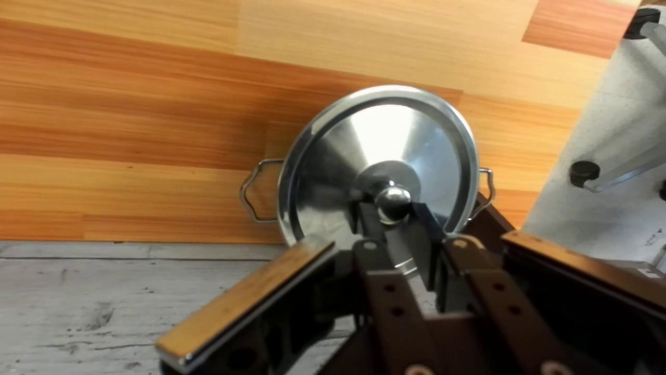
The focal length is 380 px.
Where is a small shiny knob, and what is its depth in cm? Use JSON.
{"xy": [392, 199], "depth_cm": 17.1}
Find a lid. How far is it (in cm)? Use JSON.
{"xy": [387, 146], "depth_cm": 17.8}
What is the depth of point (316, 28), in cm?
18.1
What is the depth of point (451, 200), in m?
0.200
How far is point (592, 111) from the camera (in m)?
1.046
